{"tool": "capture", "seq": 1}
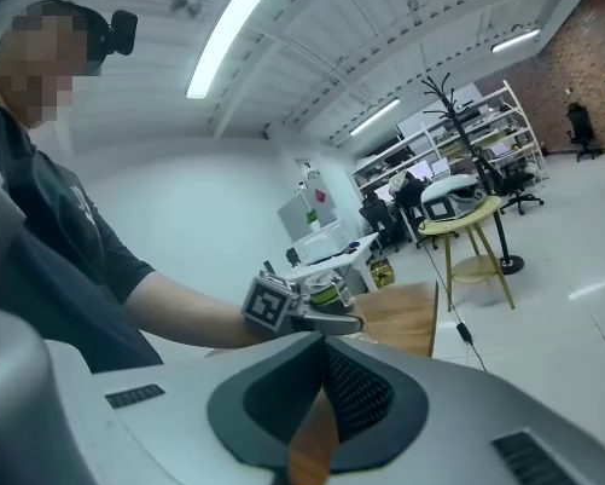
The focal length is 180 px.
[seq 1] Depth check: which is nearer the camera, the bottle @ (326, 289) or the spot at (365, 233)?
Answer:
The bottle @ (326, 289).
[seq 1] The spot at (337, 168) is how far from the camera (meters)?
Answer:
Roughly 3.85 meters.
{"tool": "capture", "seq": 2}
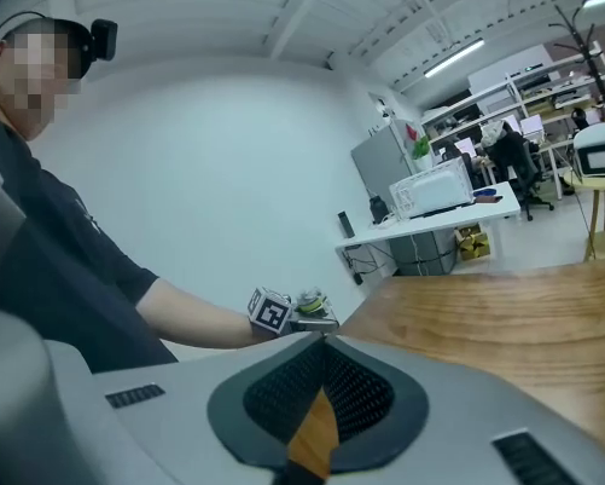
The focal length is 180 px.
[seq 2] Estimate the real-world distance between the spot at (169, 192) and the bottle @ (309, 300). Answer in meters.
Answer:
Roughly 1.02 meters.
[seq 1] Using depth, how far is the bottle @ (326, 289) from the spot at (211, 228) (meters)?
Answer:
Roughly 1.78 meters.
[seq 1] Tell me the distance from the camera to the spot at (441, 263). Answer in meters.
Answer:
Roughly 1.74 meters.
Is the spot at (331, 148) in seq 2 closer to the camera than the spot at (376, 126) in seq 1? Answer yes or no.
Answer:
Yes.
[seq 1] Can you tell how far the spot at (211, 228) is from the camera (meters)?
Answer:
Roughly 1.77 meters.
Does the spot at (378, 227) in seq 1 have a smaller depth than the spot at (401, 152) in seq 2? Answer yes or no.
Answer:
No.
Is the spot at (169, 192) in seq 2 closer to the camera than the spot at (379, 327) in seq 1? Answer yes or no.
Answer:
No.
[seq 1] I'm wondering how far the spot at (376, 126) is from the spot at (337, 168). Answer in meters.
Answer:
Roughly 1.59 meters.
